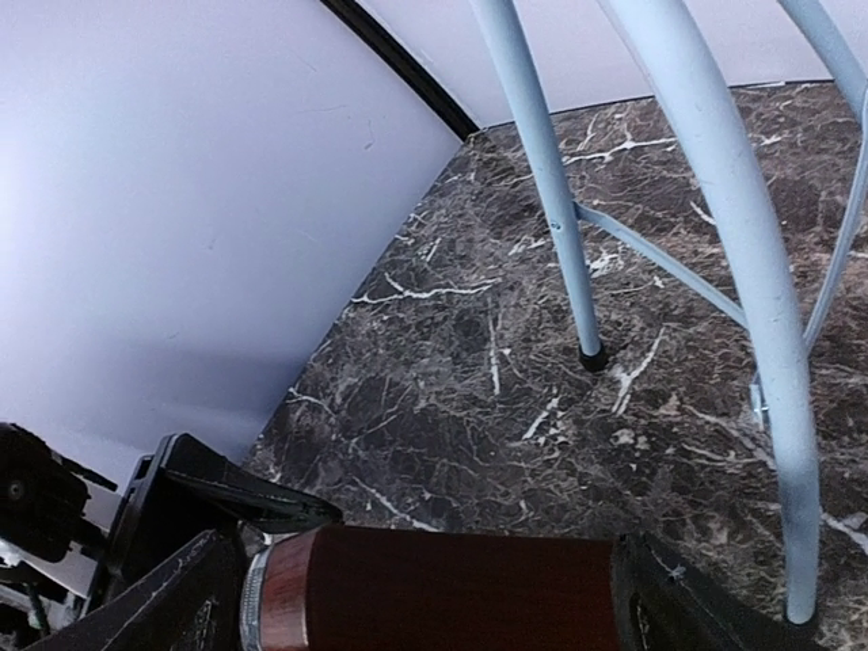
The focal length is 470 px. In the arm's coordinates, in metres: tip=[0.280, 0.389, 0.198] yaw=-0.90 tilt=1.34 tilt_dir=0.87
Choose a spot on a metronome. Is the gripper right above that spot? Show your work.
Metronome: at (436, 596)
Going straight down, the gripper lands at: (656, 622)
Error right in the image ≈ -0.019 m
Error up in the image ≈ 0.001 m
Image right, in the arm's axes = (cos(yaw), sin(yaw)) = (cos(-0.90), sin(-0.90)) = (0.622, -0.783)
Image up, in the arm's axes = (-sin(yaw), cos(yaw)) = (0.783, 0.622)
Move = error right × image right + error up × image up = -0.019 × (0.622, -0.783) + 0.001 × (0.783, 0.622) = (-0.011, 0.015) m
New position = tip + move = (0.280, 0.389) + (-0.011, 0.015) = (0.269, 0.404) m
Length of the move = √((-0.011)² + 0.015²) = 0.019 m
Lined up (within 0.02 m)? 0.019 < 0.02, so yes
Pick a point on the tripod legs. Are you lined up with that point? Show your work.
Tripod legs: at (543, 175)
Going straight down, the gripper lands at: (656, 622)
Error right in the image ≈ 0.054 m (measured in the arm's xy plane; from this camera angle, the point appears left of the landing spot)
Error up in the image ≈ 0.136 m
Image right, in the arm's axes = (cos(yaw), sin(yaw)) = (cos(-0.90), sin(-0.90)) = (0.622, -0.783)
Image up, in the arm's axes = (-sin(yaw), cos(yaw)) = (0.783, 0.622)
Move = error right × image right + error up × image up = 0.054 × (0.622, -0.783) + 0.136 × (0.783, 0.622) = (0.140, 0.042) m
New position = tip + move = (0.280, 0.389) + (0.140, 0.042) = (0.420, 0.431) m
Length of the move = √(0.140² + 0.042²) = 0.146 m
Lined up (within 0.02 m)? 0.146 ≥ 0.02, so no
